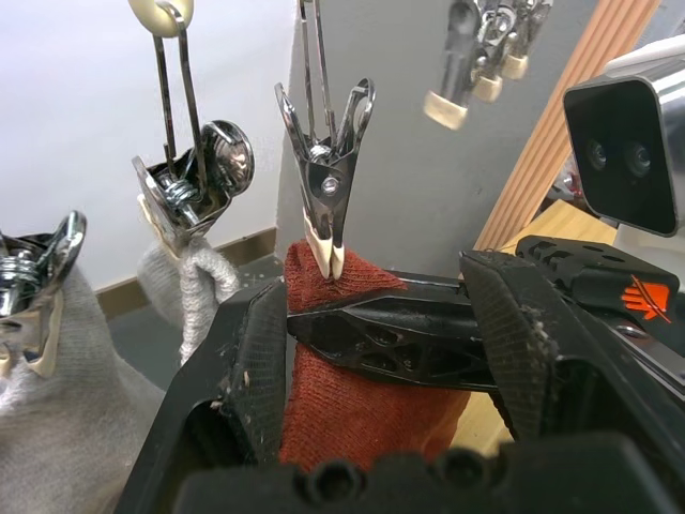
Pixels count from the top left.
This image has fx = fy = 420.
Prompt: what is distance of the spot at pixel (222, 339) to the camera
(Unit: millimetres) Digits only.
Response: 75

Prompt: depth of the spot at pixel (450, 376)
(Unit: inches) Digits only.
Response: 4.4

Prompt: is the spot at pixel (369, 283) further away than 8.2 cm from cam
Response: Yes.

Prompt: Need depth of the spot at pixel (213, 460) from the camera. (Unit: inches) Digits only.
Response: 2.6

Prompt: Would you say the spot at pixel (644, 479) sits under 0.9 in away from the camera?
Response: No.

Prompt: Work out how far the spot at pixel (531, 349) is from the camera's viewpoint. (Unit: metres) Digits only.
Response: 0.070

